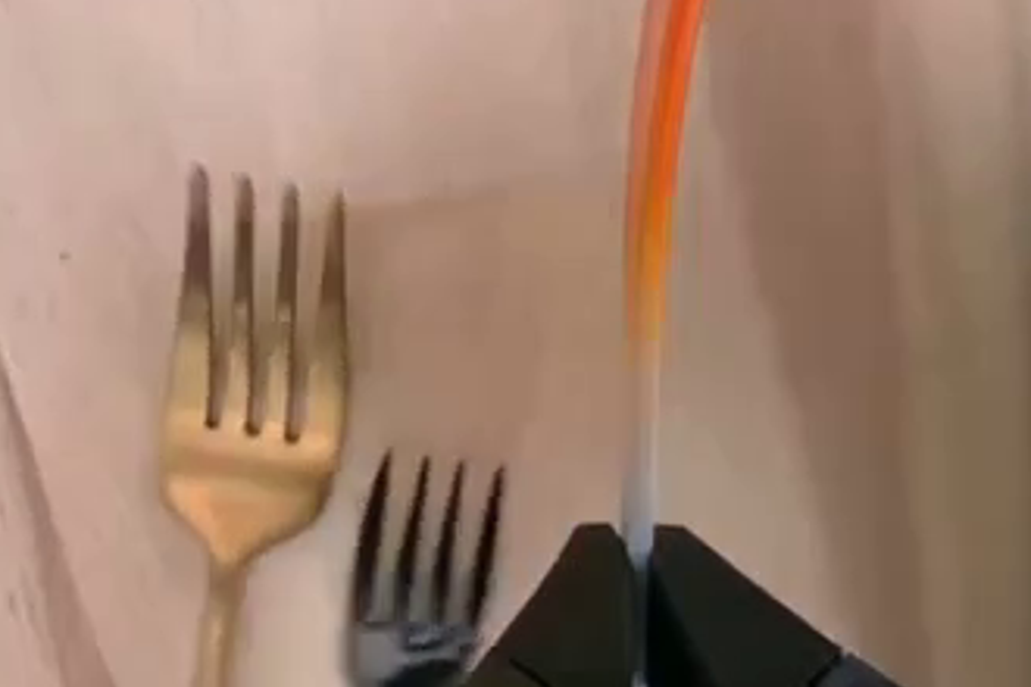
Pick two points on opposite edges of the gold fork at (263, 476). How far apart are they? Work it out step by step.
Actual size ≈ 2.5 cm
Endpoints: (165, 466), (329, 484)
Apparent size = sqrt((329 - 165)^2 + (484 - 466)^2) = 165 px
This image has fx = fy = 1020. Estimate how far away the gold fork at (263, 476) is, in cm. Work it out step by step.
Distance = focal length * actual size / apparent size = 1020 * 2.5 / 165 = 15.5 cm
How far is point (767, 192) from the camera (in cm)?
15.8
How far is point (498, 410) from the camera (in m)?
0.161
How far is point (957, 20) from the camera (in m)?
0.156
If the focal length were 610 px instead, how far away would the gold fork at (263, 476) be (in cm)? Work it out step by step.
Distance = focal length * actual size / apparent size = 610 * 2.5 / 165 = 9.2 cm
